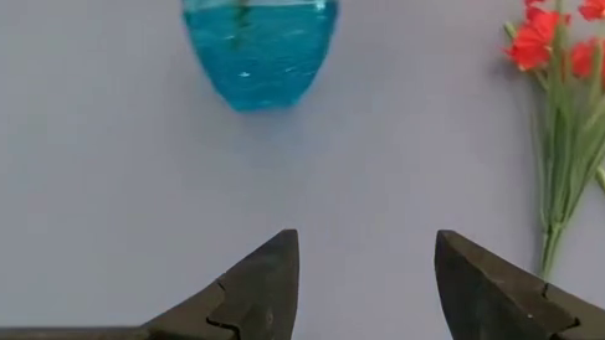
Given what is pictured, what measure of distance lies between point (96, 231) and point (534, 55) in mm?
296

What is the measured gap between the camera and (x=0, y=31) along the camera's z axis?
0.268m

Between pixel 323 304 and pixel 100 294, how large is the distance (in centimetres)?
11.3

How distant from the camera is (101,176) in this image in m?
0.232

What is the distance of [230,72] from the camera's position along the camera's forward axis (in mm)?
207

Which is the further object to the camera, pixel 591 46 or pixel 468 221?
pixel 591 46

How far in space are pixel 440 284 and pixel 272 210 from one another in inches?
5.58

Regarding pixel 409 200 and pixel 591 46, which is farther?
pixel 591 46

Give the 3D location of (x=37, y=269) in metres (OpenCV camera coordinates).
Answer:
(-0.133, 0.051, 0.210)

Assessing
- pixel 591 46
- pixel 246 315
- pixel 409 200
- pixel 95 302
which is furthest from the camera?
pixel 591 46

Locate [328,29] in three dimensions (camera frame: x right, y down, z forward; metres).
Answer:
(0.013, -0.069, 0.198)

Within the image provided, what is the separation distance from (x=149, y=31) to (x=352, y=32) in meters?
0.137

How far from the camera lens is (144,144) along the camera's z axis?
242mm

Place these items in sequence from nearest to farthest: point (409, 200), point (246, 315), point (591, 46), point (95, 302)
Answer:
1. point (246, 315)
2. point (95, 302)
3. point (409, 200)
4. point (591, 46)

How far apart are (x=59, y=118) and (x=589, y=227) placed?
0.327 m

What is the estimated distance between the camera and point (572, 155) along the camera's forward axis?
9.77 inches

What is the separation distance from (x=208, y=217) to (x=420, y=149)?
13.5 centimetres

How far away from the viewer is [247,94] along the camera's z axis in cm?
22.8

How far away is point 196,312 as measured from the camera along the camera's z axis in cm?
6.3

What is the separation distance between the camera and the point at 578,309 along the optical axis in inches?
2.38

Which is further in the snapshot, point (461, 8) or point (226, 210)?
point (461, 8)

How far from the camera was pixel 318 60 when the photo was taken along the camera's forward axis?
21.3cm

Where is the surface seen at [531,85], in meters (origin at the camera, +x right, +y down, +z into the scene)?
(0.164, -0.061, 0.277)
